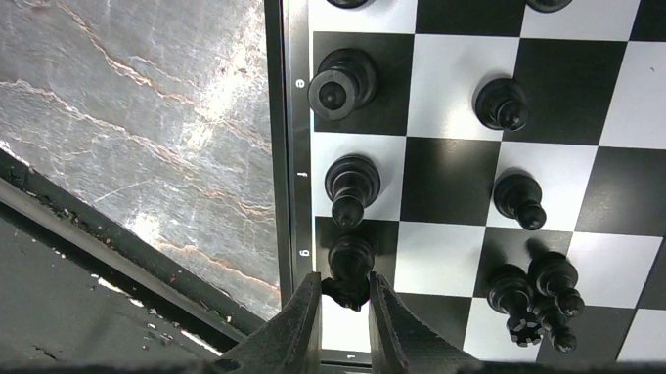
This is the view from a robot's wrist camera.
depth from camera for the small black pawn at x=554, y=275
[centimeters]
15.3 cm

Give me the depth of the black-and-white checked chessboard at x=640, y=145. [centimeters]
13.7 cm

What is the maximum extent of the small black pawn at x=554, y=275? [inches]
1.0 in

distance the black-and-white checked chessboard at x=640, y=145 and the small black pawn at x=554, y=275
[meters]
0.051 m

